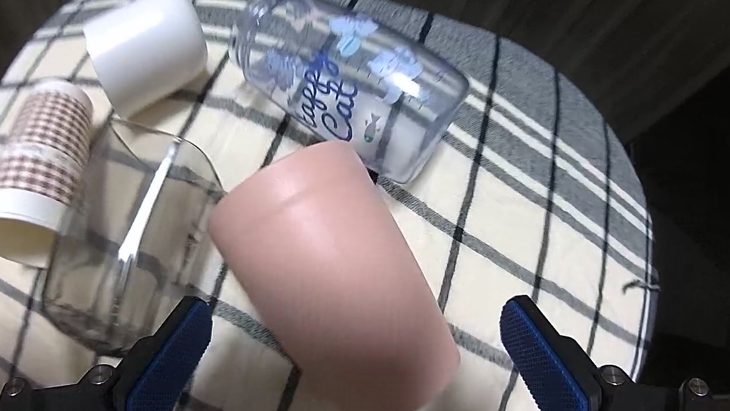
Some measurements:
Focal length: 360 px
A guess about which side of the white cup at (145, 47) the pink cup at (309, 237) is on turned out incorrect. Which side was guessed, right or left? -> Left
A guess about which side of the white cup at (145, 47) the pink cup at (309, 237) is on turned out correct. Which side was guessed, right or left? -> Right
